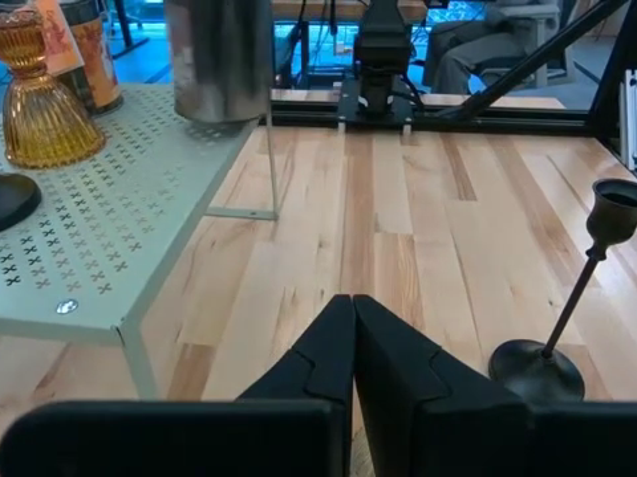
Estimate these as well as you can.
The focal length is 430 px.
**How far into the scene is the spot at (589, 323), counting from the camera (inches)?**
15.0 inches

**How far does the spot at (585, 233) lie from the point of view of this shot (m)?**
0.489 meters

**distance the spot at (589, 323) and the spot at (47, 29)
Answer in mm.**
494 millimeters

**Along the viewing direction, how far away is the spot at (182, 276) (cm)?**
43.0 centimeters

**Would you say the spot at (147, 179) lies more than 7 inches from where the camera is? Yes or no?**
yes

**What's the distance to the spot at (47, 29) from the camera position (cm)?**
30.0 centimeters

